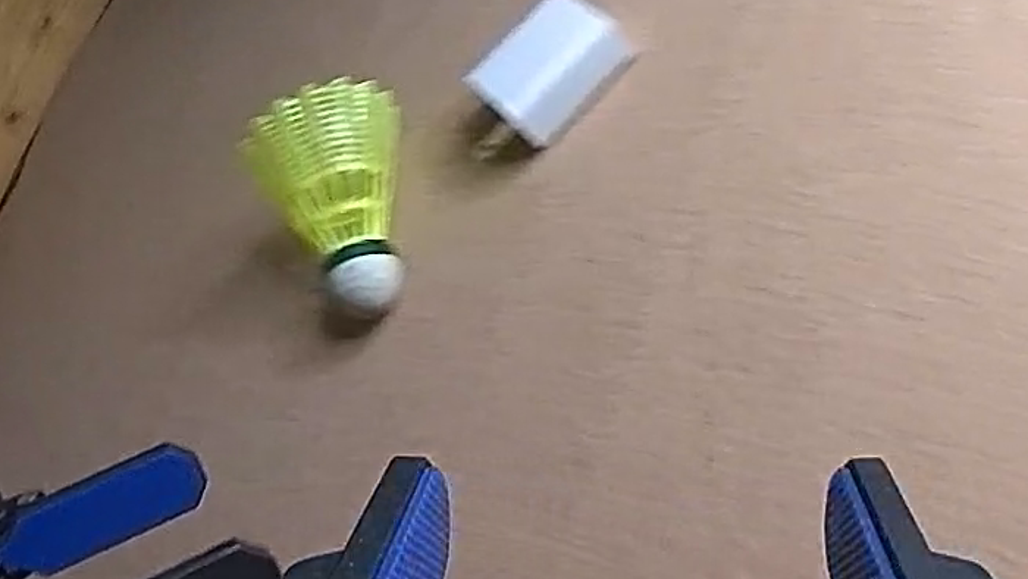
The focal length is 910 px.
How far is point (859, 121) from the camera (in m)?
0.260
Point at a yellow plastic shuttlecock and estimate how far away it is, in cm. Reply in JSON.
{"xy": [322, 150], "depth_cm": 30.5}
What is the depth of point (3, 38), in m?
0.546
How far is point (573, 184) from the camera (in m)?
0.301
